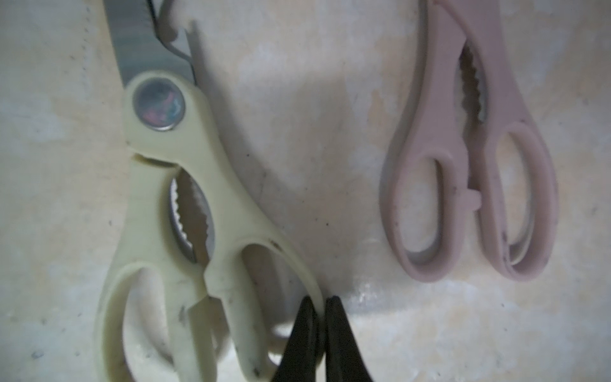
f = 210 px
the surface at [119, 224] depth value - 0.084 m.
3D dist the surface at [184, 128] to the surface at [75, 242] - 0.063 m.
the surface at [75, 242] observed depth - 0.083 m.
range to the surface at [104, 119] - 0.078 m.
